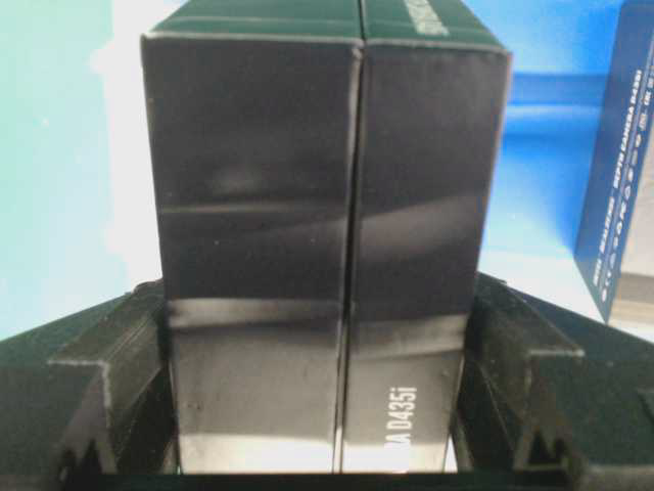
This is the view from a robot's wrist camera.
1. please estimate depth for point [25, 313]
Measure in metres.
0.514 metres.
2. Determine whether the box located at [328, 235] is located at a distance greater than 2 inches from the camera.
Yes.
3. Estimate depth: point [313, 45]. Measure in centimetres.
8.5 centimetres.
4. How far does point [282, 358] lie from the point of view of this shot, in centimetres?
11.1 centimetres.
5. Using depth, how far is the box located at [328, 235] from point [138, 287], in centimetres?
4.9 centimetres.
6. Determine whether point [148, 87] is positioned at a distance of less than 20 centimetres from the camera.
Yes.
